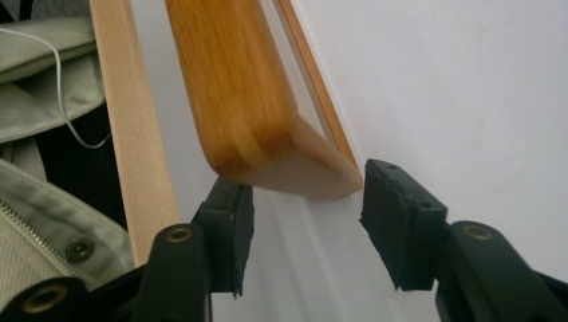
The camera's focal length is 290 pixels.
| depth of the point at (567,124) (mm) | 198 |
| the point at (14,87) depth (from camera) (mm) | 221 |
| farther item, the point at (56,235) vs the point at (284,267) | point at (56,235) |
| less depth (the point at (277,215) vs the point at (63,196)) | point at (277,215) |
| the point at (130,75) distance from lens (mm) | 193 |
